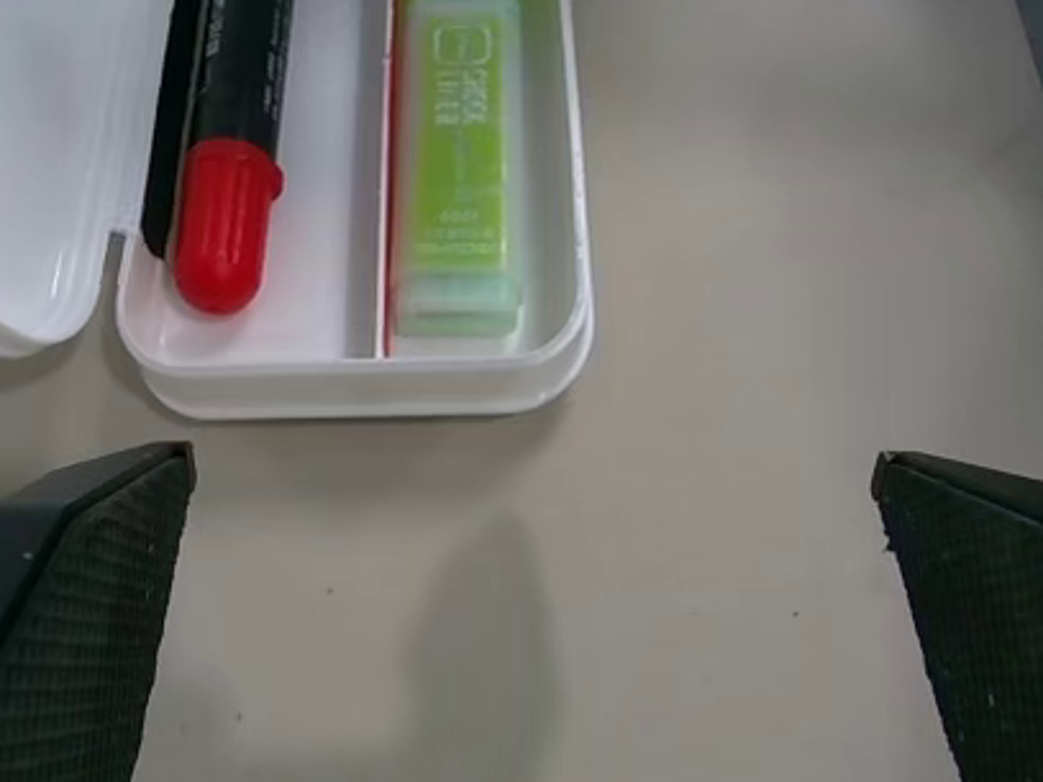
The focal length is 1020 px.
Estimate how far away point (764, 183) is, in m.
0.209
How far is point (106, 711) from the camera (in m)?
0.078
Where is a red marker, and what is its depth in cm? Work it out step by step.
Position in the image: (229, 175)
Edge pixels: (200, 71), (284, 83)
Size in the image = √((284 - 200)² + (83 - 71)²) = 85 px
Physical size ≈ 1.7 cm
Distance = focal length · physical size / size in the image = 1020 · 1.7 / 85 = 20.4 cm
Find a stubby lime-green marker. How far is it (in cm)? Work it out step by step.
Position in the image: (457, 273)
Edge pixels: (401, 108), (522, 111)
Size in the image = √((522 - 401)² + (111 - 108)²) = 121 px
Physical size ≈ 2.5 cm
Distance = focal length · physical size / size in the image = 1020 · 2.5 / 121 = 21.1 cm
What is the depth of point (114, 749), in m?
0.080
